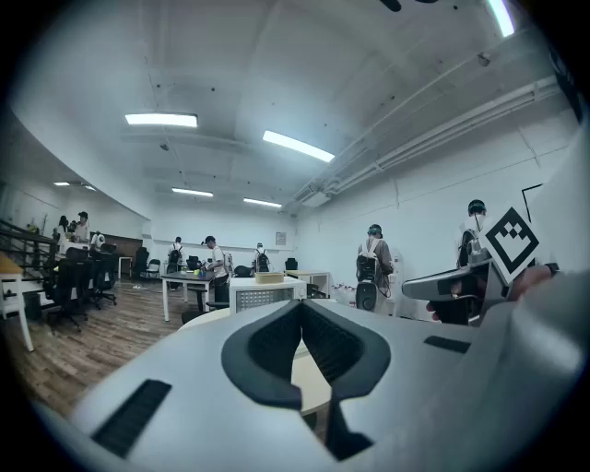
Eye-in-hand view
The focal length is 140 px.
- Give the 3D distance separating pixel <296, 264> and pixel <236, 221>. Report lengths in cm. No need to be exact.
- 274 centimeters or so.
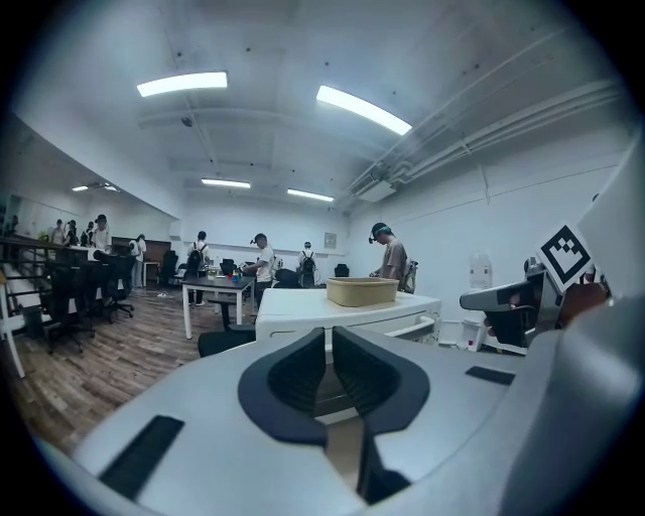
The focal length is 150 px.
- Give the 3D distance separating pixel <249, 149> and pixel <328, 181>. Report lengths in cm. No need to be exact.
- 208 centimeters or so.
